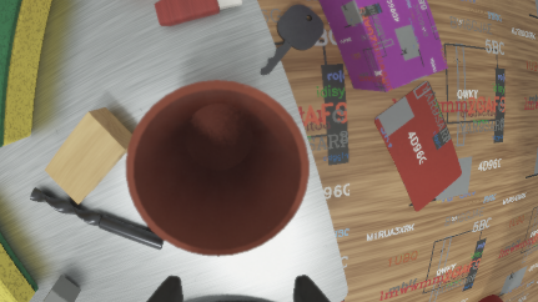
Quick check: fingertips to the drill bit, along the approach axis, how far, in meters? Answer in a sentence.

I'd say 0.044 m.

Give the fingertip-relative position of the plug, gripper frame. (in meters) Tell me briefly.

Roughly 0.022 m left, 0.144 m up and 0.046 m forward.

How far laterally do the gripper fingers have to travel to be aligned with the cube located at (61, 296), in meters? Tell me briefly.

Around 0.134 m left.

